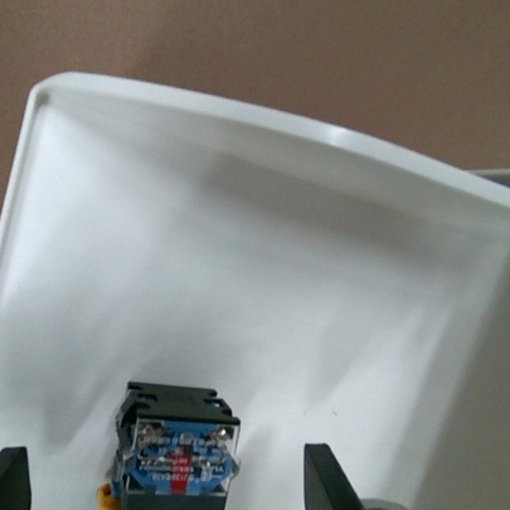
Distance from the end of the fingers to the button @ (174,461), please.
0.5 inches away.
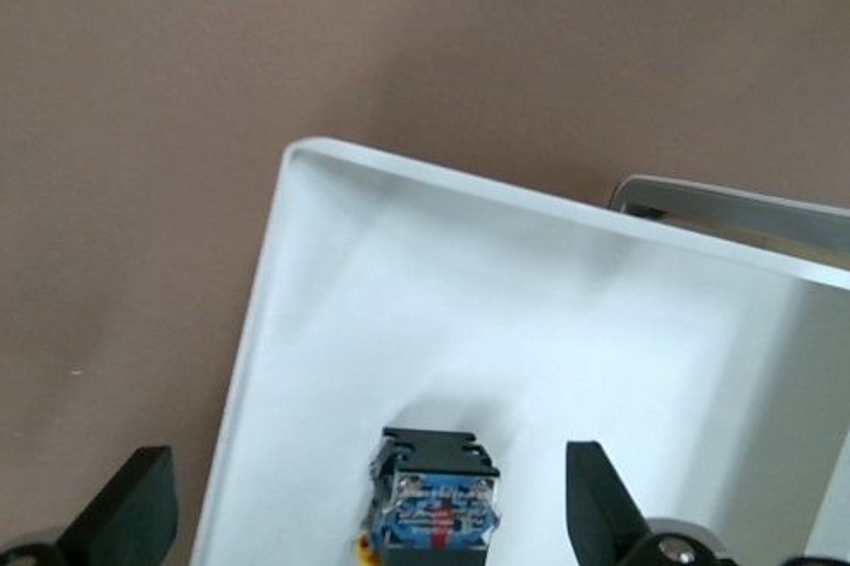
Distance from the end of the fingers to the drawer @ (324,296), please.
2.5 inches away.
